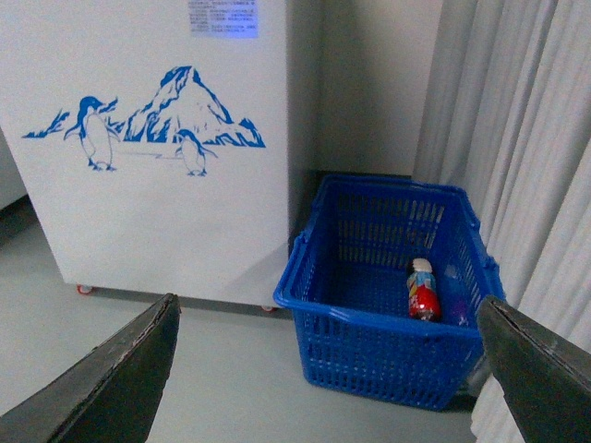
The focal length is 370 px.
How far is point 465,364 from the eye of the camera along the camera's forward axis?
0.546 m

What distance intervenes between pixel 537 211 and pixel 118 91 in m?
0.642

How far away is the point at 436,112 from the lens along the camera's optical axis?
837mm

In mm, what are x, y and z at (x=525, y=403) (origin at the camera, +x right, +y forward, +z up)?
(52, 83, -40)

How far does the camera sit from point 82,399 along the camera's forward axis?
0.064 metres

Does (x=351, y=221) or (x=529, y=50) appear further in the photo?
(x=351, y=221)

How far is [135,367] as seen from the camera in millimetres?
78

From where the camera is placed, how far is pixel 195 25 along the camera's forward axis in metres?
0.527

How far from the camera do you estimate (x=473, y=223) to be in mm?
676

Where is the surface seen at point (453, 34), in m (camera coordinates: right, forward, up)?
(0.312, 0.718, 0.378)

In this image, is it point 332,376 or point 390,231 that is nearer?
point 332,376

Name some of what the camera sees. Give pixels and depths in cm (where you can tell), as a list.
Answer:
- blue basket (369, 309)
- drink (422, 289): 78.7 cm

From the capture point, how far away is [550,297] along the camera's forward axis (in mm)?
438

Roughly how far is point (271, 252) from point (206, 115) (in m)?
0.273

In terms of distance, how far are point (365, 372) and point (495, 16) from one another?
680mm

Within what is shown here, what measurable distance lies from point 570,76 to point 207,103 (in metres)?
0.482

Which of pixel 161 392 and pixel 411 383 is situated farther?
pixel 411 383

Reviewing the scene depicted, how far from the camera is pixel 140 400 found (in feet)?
0.267
